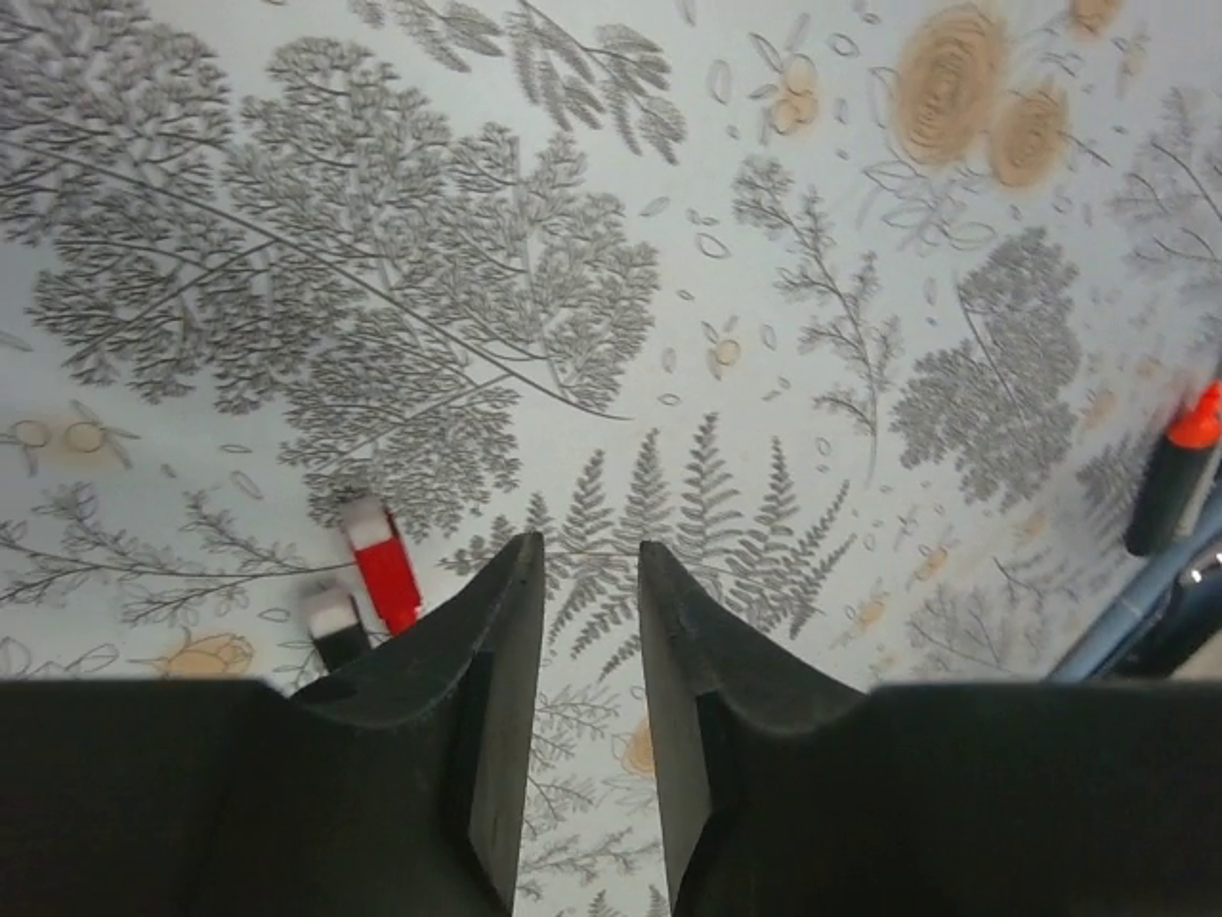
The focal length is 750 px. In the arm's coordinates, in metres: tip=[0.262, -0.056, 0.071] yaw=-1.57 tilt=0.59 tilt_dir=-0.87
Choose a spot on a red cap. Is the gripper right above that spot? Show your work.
Red cap: at (1198, 428)
Spot straight below the gripper: (491, 439)
Gap right in the picture ≈ 0.325 m
Gap up in the picture ≈ -0.060 m
Picture right, in the arm's axes = (cos(yaw), sin(yaw)) = (cos(-1.57), sin(-1.57)) = (0.001, -1.000)
Picture up, in the arm's axes = (-sin(yaw), cos(yaw)) = (1.000, 0.001)
Move = gap right × picture right + gap up × picture up = 0.325 × (0.001, -1.000) + (-0.060) × (1.000, 0.001) = (-0.060, -0.325) m
Target = tip + move = (0.262, -0.056) + (-0.060, -0.325) = (0.202, -0.381) m
Length of the move = √((-0.060)² + (-0.325)²) = 0.330 m
Lined up (within 0.02 m)? 0.330 ≥ 0.02, so no
